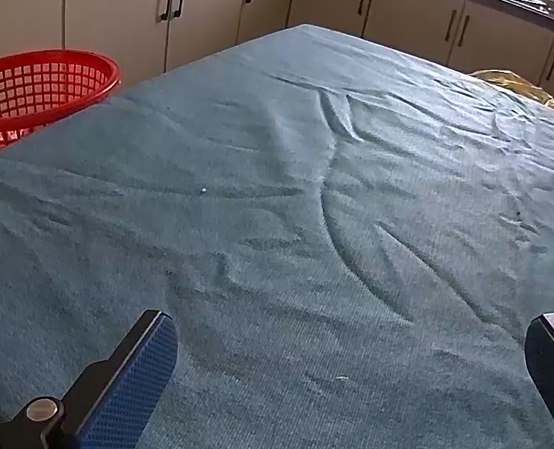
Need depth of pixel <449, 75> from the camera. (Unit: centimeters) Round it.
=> 61 centimeters.
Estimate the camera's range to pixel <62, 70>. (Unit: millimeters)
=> 477 millimeters.
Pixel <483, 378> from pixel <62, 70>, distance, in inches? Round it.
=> 21 inches.
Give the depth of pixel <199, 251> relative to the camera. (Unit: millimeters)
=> 258 millimeters.
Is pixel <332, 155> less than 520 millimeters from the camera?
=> Yes.
